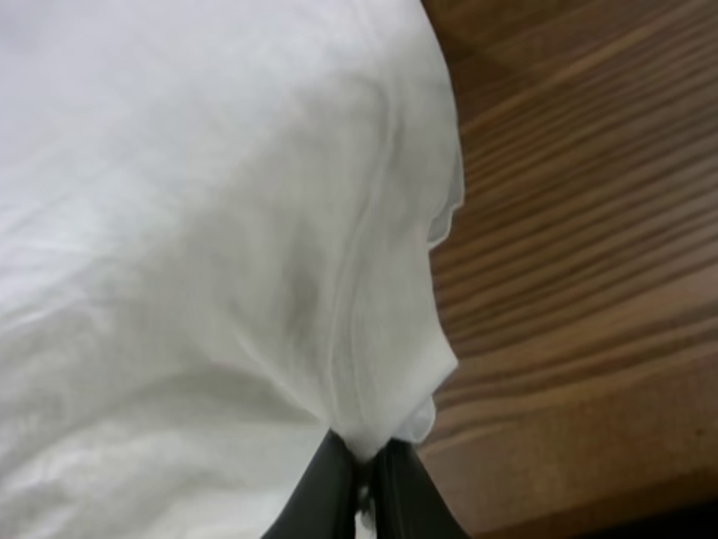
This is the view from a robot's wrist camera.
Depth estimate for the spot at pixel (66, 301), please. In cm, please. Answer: 22.4 centimeters
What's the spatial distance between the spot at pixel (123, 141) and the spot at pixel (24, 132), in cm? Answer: 4.5 centimeters
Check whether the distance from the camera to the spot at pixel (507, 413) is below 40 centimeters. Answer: yes
